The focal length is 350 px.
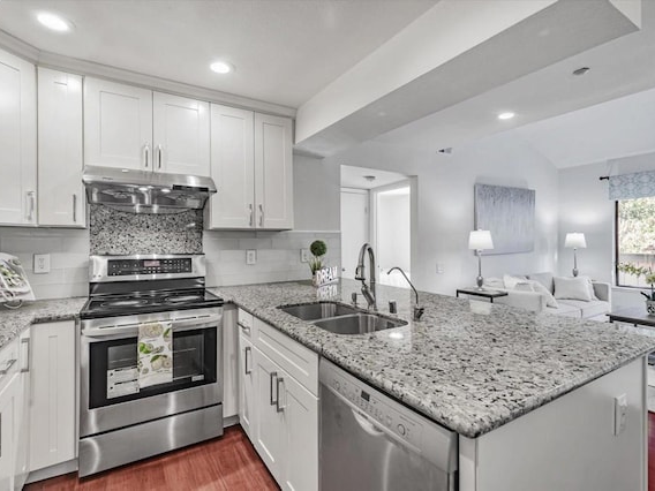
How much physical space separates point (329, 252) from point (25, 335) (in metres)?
2.35

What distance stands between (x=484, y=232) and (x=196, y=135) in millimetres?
3567

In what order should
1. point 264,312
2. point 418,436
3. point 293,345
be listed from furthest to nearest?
point 264,312, point 293,345, point 418,436

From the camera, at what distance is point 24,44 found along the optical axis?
195 cm

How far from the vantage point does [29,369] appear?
5.82ft

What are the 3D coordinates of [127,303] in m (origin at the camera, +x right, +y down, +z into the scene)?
(-1.23, 0.36, 2.17)

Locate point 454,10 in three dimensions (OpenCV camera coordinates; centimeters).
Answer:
(57, -104, 157)

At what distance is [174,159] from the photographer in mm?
2487

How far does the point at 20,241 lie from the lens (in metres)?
2.22

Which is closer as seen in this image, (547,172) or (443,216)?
(443,216)

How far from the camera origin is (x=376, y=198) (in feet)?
17.0

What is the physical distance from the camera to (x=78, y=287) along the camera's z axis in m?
2.40

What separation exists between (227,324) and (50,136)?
1559mm

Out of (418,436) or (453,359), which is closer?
(418,436)

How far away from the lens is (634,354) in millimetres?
1176

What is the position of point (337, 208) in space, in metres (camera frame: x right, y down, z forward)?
(0.10, -0.38, 3.54)

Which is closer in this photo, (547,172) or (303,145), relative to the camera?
(303,145)

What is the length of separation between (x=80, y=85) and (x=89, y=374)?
173cm

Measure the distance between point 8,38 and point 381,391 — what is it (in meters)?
2.55

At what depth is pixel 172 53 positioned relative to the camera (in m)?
2.09

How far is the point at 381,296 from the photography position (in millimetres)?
2299

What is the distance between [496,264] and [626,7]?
426 cm

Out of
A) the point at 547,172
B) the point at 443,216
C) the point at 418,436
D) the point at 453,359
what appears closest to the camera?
the point at 418,436
